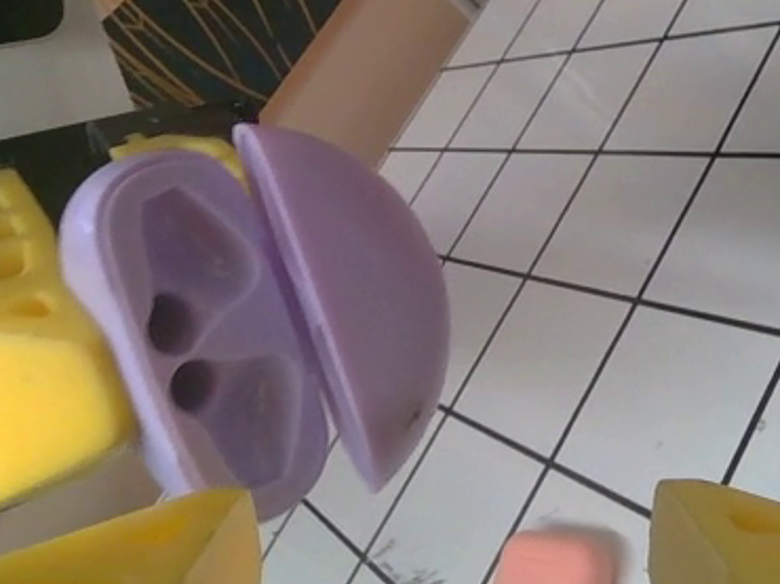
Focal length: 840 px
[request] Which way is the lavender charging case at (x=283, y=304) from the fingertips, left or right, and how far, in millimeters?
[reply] left by 20 mm
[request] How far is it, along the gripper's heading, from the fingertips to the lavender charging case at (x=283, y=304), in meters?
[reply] about 0.017 m
